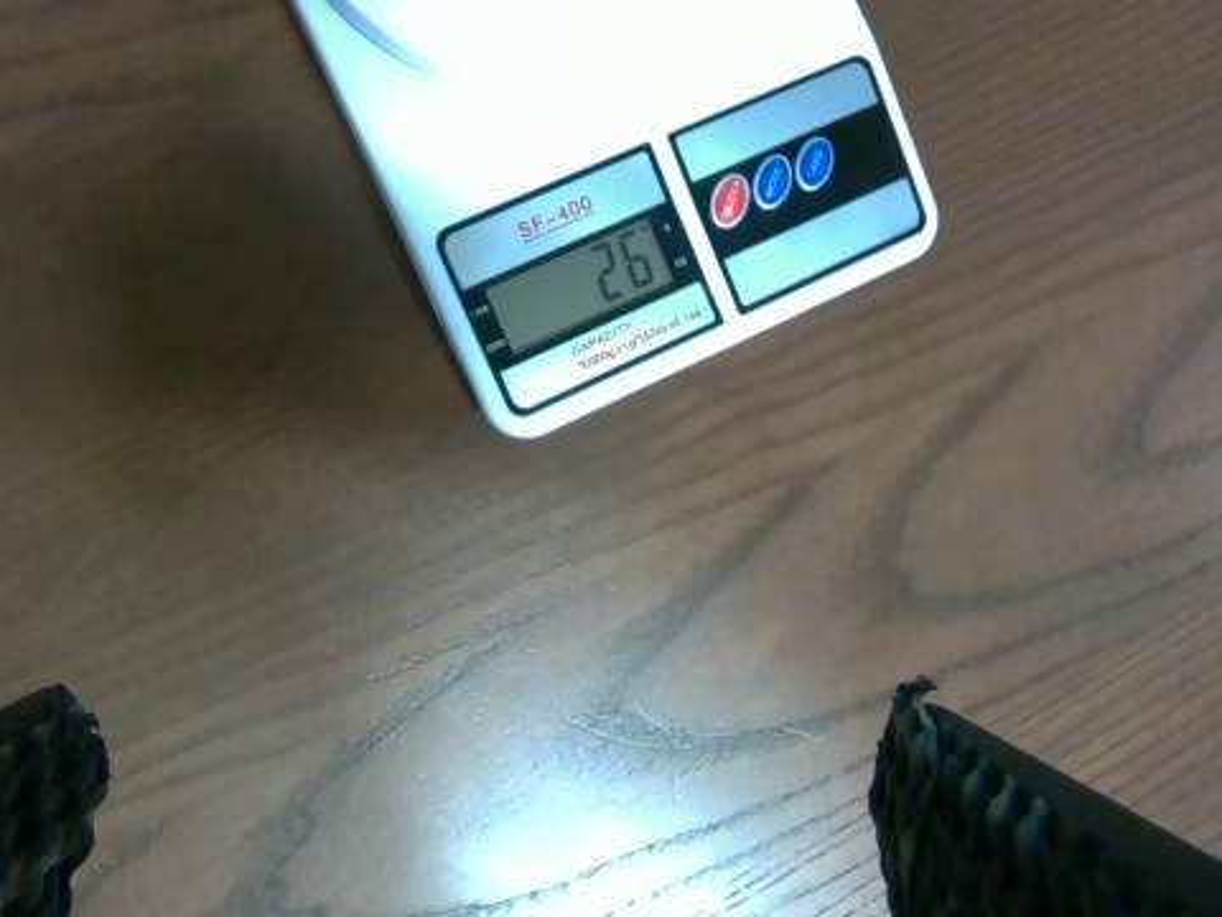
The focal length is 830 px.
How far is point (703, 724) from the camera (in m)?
0.246
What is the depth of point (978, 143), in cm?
26.9
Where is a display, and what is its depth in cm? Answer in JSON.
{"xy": [604, 276], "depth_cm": 23.2}
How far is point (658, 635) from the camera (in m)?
0.246
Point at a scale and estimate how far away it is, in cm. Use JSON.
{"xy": [645, 156], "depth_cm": 23.3}
